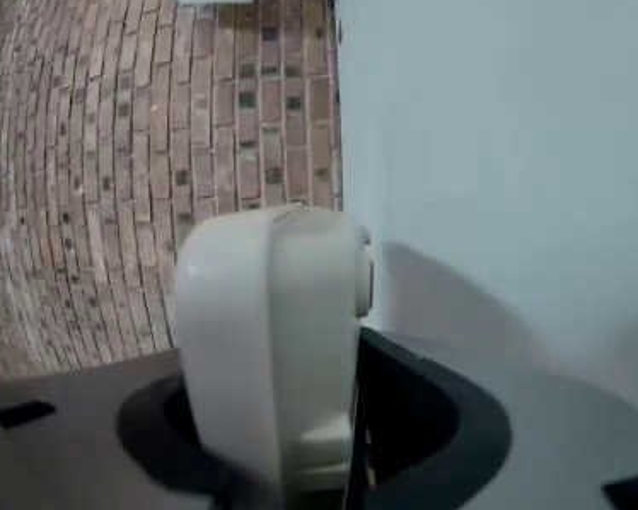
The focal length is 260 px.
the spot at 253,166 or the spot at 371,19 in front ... The spot at 371,19
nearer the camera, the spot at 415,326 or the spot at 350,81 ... The spot at 415,326
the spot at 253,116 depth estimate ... 21.1 inches
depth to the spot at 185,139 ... 21.2 inches
